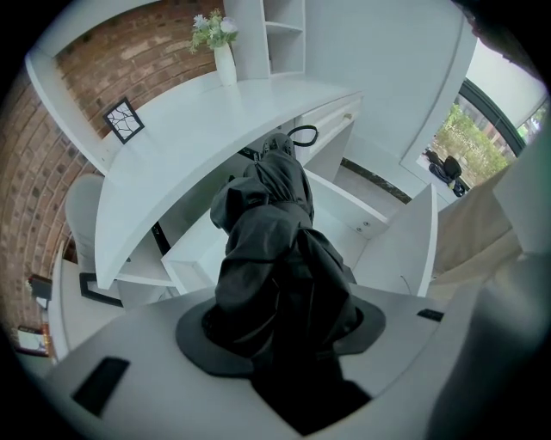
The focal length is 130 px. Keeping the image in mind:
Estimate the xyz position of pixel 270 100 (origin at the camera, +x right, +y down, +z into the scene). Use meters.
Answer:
(-0.010, -0.229, 0.205)

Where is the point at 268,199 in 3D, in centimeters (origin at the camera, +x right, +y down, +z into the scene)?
(-0.5, -1.2, 9.1)

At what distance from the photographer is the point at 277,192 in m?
0.093

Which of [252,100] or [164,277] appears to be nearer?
[164,277]

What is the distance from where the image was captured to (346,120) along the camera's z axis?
1.231ft

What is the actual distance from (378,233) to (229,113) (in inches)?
14.78

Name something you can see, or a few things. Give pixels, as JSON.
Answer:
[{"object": "folded black umbrella", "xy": [275, 250]}]

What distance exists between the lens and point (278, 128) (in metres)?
0.238

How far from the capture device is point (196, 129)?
6.69 inches

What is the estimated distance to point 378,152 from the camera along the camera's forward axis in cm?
79.0

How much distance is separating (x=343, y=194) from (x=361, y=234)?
11.7 centimetres

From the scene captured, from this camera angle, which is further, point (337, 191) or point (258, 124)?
point (337, 191)

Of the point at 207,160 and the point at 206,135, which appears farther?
the point at 206,135

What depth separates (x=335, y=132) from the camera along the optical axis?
0.378m

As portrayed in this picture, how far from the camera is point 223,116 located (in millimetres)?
183

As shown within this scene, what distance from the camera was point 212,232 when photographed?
264mm

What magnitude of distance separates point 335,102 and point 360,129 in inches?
30.85

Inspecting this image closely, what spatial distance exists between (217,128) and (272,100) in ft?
0.437
